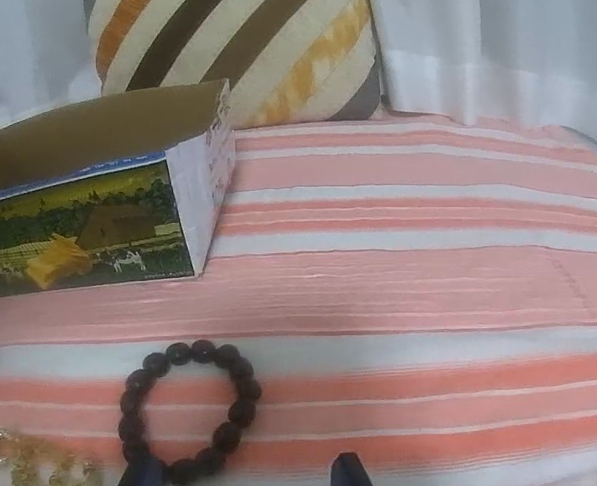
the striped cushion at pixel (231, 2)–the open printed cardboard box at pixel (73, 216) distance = 39.1 centimetres
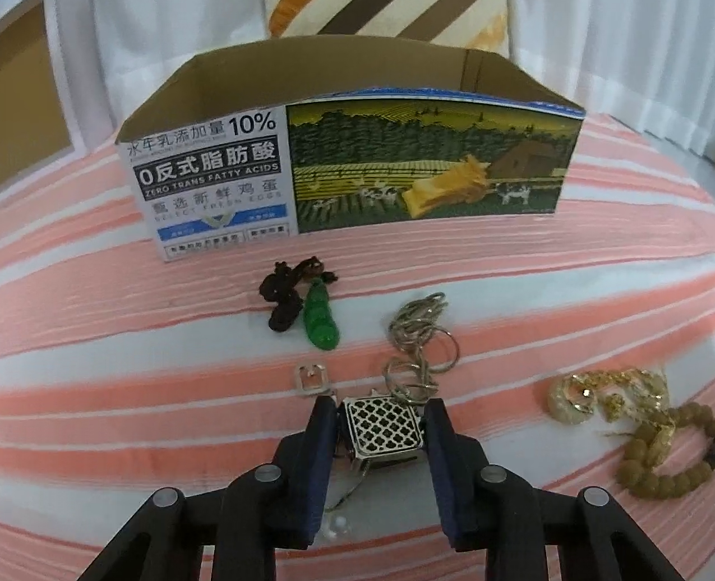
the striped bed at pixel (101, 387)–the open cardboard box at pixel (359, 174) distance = 17.2 centimetres
